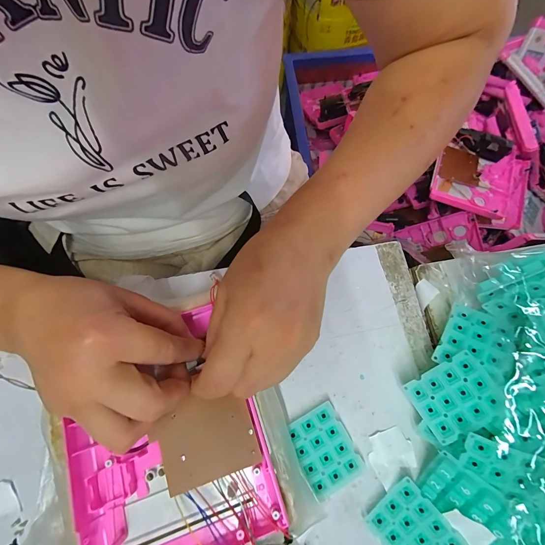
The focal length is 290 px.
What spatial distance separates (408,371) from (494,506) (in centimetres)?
10.1

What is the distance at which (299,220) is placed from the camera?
0.638ft

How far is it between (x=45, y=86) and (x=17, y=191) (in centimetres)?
7.1

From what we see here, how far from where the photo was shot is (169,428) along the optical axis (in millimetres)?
213

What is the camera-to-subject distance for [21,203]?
0.642 ft

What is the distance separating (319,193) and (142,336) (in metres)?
0.15

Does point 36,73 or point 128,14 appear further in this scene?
point 36,73

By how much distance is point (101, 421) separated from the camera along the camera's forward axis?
0.541 ft

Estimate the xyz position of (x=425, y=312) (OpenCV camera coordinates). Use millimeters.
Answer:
(146, 38, 280)

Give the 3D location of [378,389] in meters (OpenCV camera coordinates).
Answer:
(0.095, 0.105, 0.263)

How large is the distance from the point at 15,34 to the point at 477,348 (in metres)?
0.35

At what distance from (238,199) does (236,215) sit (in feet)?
0.07

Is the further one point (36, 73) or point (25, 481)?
point (25, 481)

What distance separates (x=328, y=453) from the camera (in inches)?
9.48

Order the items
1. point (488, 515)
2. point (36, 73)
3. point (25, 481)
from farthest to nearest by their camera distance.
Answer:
point (25, 481), point (488, 515), point (36, 73)

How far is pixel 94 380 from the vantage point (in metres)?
0.16

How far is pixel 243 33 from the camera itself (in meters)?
0.17

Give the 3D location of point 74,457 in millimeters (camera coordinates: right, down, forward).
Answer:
(-140, 131, 206)

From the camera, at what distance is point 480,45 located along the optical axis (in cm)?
21.1

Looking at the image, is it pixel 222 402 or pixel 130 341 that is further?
pixel 222 402

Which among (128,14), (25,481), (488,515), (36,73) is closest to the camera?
(128,14)

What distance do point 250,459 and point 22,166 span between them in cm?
24.2

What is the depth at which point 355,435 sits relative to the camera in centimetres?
25.1
